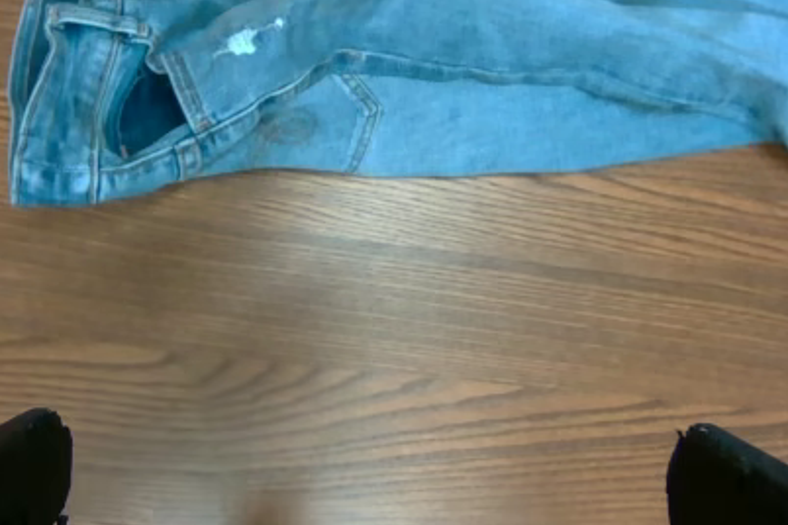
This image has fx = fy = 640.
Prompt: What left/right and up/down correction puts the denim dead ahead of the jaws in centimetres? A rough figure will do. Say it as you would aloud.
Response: Right: one centimetre, up: one centimetre.

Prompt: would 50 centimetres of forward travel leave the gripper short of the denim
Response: No.

